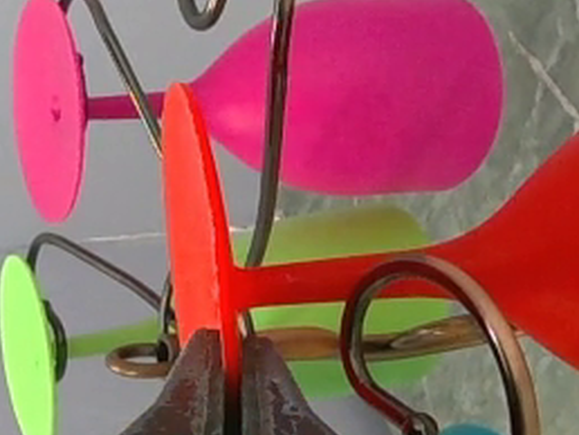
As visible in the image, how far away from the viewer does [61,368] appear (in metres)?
0.304

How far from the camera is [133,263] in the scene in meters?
0.744

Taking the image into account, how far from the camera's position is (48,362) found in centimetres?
29.6

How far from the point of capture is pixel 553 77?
53.7 cm

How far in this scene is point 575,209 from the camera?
15.9cm

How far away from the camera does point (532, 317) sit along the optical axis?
0.162 meters

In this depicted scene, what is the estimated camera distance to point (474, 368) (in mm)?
601

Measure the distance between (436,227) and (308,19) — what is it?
308mm

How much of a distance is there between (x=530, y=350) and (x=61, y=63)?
1.257 ft

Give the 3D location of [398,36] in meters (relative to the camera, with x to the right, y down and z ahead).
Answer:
(0.042, -0.071, 0.349)

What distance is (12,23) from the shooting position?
1.806 feet

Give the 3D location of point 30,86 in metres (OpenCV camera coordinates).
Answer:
(-0.090, -0.045, 0.301)

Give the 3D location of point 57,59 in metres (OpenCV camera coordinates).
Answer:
(-0.074, -0.050, 0.278)

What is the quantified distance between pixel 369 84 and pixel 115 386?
0.396 metres

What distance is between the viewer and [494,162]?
0.578m

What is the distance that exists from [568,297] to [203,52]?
51.2 centimetres
